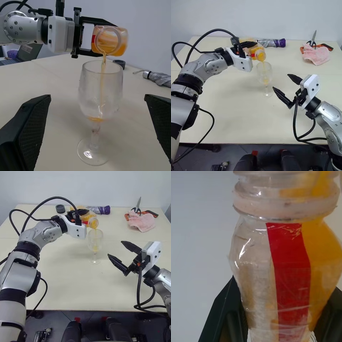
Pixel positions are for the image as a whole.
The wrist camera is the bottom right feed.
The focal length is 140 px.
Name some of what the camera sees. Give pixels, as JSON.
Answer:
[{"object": "bottle", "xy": [289, 278]}]

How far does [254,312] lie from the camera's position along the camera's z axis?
67mm

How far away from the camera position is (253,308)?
66 mm

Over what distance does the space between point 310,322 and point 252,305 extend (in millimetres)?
29

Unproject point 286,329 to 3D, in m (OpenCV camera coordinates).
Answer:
(0.014, 0.035, 0.065)

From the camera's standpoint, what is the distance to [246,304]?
2.71 inches

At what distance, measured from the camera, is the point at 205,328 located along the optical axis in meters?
0.057

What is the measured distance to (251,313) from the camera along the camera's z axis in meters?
0.068

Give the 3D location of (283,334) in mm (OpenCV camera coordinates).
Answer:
(13, 38, 66)

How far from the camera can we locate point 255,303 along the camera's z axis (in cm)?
6.5

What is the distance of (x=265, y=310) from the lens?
0.063 m

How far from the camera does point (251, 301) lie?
66mm
